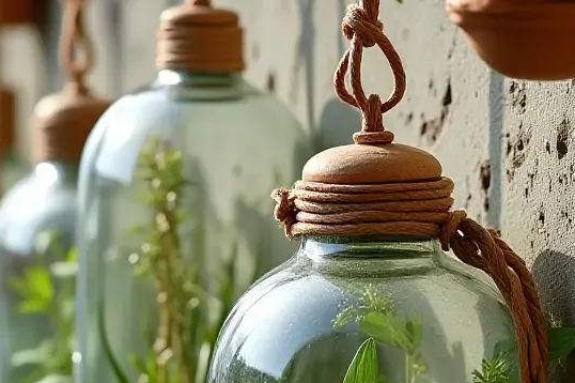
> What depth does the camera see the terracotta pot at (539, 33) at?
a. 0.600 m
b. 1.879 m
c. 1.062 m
c. 1.062 m
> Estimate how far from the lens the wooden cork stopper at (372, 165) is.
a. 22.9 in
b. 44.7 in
b. 44.7 in
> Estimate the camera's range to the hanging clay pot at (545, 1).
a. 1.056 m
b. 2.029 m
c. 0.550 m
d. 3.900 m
a. 1.056 m
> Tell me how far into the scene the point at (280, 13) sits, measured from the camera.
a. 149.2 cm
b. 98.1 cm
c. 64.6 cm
a. 149.2 cm
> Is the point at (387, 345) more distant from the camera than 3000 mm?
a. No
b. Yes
a. No
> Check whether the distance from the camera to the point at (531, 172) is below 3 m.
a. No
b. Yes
b. Yes
